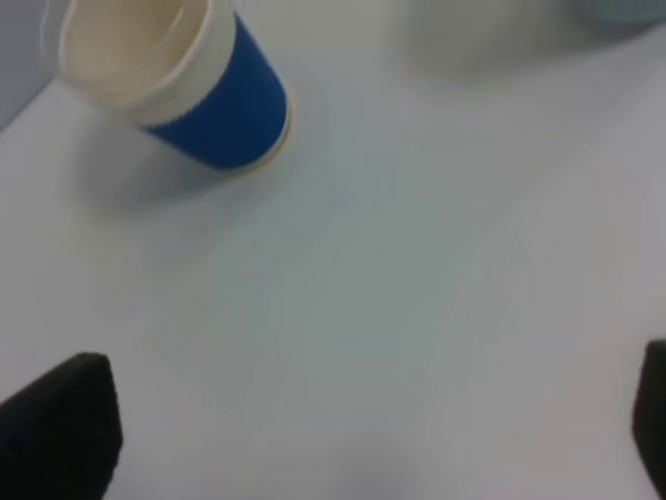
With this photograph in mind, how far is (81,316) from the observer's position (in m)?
0.278

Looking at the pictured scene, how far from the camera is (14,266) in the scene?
30.4cm

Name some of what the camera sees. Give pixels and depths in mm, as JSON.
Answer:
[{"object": "paper cup", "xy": [177, 78], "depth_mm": 223}]

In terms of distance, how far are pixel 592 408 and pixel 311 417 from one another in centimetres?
9.2

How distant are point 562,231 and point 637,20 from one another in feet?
0.304

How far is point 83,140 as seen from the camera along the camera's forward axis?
32.7cm

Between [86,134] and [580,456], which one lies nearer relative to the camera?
[580,456]

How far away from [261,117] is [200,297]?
0.258ft

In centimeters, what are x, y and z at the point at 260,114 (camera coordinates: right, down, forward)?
(-3.2, -5.8, 26.1)

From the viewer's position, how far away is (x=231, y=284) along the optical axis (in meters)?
0.258

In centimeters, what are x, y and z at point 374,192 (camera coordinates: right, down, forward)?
(1.4, -2.5, 25.2)

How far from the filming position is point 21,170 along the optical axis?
0.333 m

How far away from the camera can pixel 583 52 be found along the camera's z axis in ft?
0.817

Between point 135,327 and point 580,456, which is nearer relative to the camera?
point 580,456

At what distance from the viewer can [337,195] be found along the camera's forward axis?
0.845 feet

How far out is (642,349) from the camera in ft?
0.639

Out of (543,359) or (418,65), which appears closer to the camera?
(543,359)

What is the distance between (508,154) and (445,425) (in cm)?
10.3
